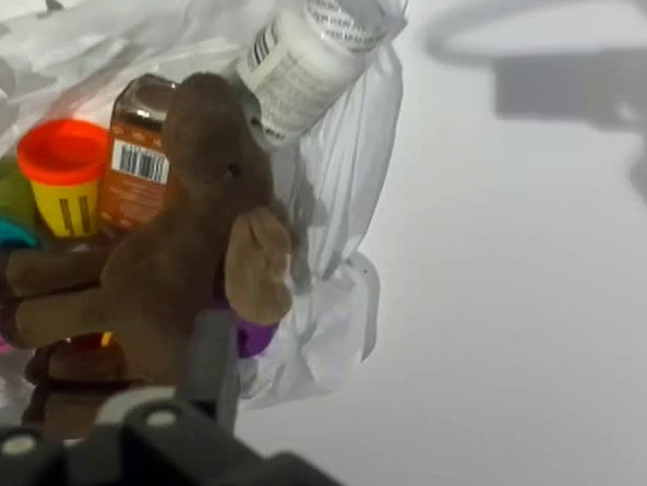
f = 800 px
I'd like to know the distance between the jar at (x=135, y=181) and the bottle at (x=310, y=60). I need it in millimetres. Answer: 116 mm
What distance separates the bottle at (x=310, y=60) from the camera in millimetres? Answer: 379 mm
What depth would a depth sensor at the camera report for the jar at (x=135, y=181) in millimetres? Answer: 422 mm
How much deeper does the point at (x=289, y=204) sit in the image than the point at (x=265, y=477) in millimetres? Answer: 364 mm
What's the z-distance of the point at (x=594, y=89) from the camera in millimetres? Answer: 409 mm
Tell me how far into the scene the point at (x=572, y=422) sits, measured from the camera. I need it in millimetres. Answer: 553 mm
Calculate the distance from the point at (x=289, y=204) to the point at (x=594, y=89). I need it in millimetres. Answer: 174 mm
